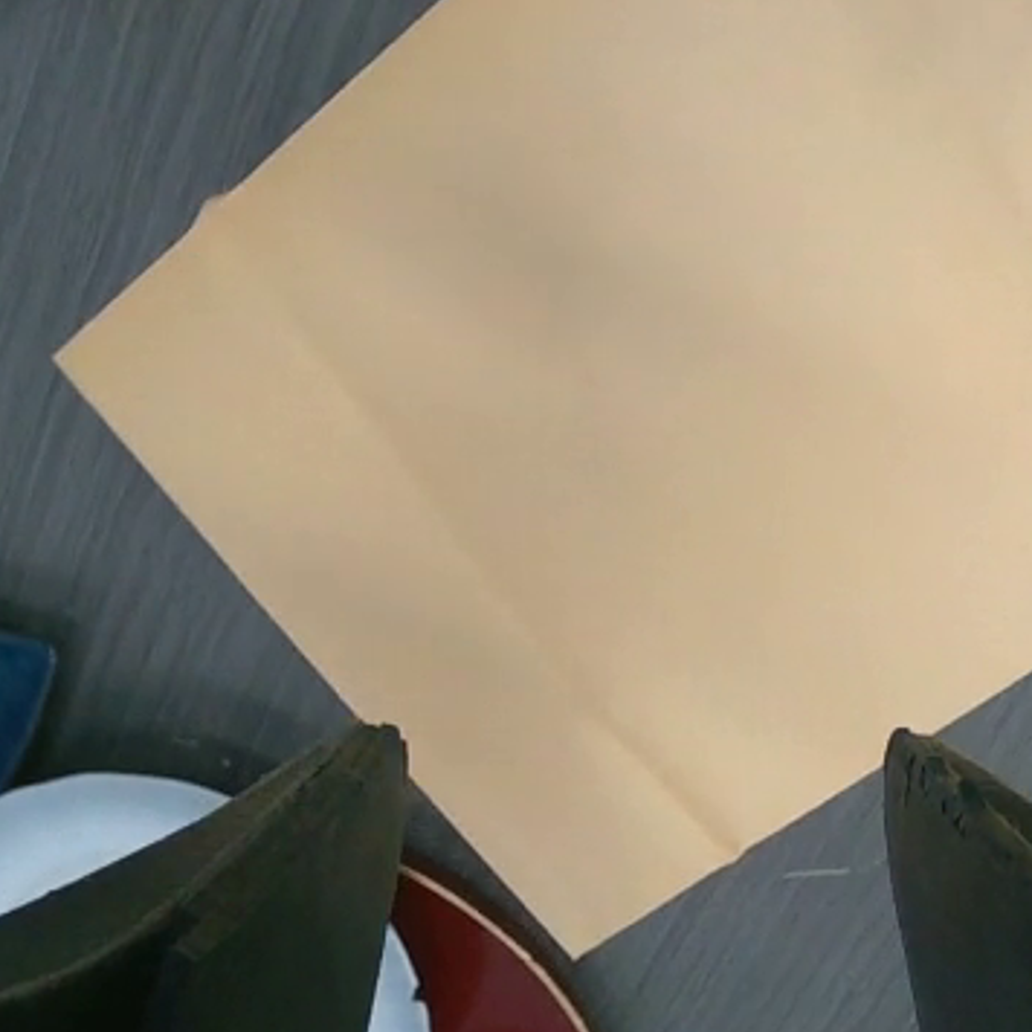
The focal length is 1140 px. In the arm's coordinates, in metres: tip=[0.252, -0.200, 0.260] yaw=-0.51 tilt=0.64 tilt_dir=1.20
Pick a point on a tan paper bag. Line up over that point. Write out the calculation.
Tan paper bag: pixel (789, 308)
Going straight down, the gripper lands at: (703, 549)
Offset right in the picture: about 0.018 m
Offset up in the picture: about 0.057 m
Picture right, in the arm's axes = (cos(yaw), sin(yaw)) = (cos(-0.51), sin(-0.51)) = (0.873, -0.488)
Picture up, in the arm's axes = (-sin(yaw), cos(yaw)) = (0.488, 0.873)
Move = offset right * picture right + offset up * picture up = 0.018 * (0.873, -0.488) + 0.057 * (0.488, 0.873) = (0.044, 0.041) m
Target = tip + move = (0.252, -0.200) + (0.044, 0.041) = (0.296, -0.159) m
Distance to move = sqrt(0.044^2 + 0.041^2) = 0.060 m
Lined up to begin with (within 0.02 m)? 0.060 >= 0.02, so no
